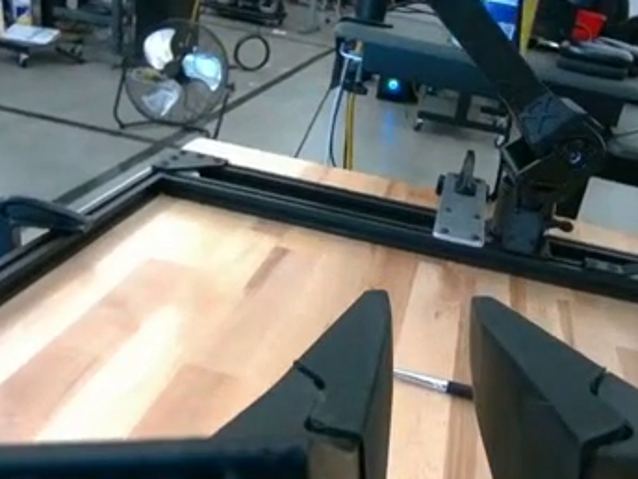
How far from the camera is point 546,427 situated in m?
0.068

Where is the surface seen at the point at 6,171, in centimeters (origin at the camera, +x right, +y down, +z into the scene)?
(-122.6, -27.1, 249.8)

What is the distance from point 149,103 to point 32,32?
128.5cm

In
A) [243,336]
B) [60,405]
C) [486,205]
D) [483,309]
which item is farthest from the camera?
[486,205]

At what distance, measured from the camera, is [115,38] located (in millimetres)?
3928

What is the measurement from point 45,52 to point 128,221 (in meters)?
3.952

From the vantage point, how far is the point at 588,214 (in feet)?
2.585

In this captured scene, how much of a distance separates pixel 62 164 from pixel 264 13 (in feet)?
8.865

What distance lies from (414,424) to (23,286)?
11.55 inches

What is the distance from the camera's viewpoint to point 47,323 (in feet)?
1.396

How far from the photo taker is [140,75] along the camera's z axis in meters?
3.200

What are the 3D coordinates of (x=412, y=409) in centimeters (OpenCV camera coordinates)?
(6.1, 10.9, 38.6)

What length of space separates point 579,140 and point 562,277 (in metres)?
0.131

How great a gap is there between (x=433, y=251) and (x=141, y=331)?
0.908 ft

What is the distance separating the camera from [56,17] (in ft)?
12.857

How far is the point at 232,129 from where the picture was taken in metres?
3.085

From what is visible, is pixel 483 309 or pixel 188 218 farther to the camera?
pixel 188 218

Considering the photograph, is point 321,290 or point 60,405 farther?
point 321,290

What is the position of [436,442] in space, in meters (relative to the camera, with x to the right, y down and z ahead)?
(0.072, 0.123, 0.364)

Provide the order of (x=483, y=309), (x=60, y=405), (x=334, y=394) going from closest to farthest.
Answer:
(x=334, y=394) < (x=483, y=309) < (x=60, y=405)

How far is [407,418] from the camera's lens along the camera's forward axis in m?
0.379

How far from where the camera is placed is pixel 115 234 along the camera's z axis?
539 mm

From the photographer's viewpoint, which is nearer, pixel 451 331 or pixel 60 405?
pixel 60 405
